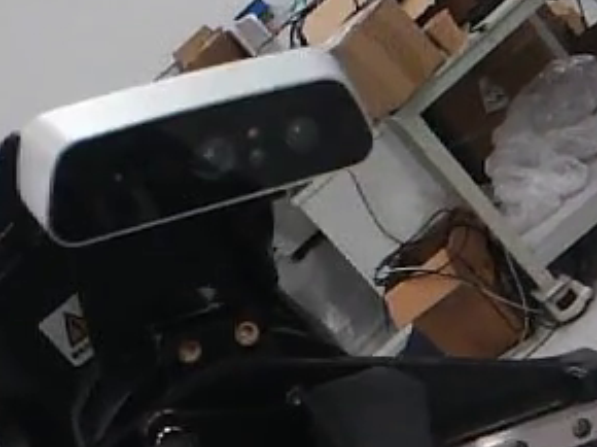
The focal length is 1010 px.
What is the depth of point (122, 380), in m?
0.21
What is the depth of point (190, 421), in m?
0.19
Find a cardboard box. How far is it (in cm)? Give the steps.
Location: (385, 54)
Endpoints: (348, 22), (412, 91)
Apparent size = sqrt((412 - 348)^2 + (91 - 22)^2) = 94 px
Real size ≈ 21.1 cm
Distance from the camera = focal length * real size / apparent size = 1010 * 21.1 / 94 = 226.7 cm
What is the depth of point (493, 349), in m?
2.56
